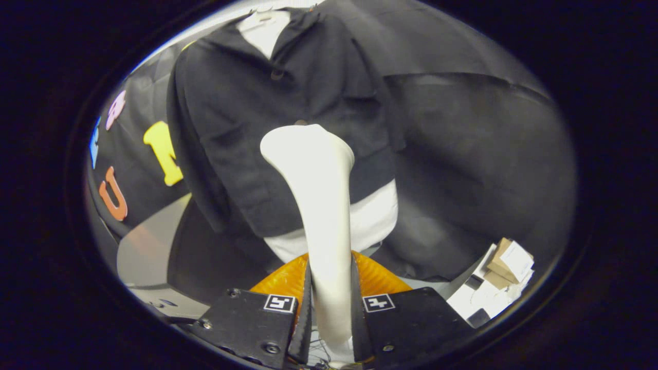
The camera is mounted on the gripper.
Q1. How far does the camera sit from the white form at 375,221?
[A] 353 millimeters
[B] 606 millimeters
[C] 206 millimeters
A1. A

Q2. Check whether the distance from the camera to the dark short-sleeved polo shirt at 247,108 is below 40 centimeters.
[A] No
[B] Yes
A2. B

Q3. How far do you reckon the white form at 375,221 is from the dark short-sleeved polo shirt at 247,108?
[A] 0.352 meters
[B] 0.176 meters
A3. A

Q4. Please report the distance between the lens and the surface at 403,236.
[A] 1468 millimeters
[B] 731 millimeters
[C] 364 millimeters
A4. B

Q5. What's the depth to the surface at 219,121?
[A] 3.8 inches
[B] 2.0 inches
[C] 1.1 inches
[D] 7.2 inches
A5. D

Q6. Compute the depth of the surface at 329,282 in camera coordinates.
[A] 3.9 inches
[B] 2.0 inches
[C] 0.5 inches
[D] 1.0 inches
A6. A

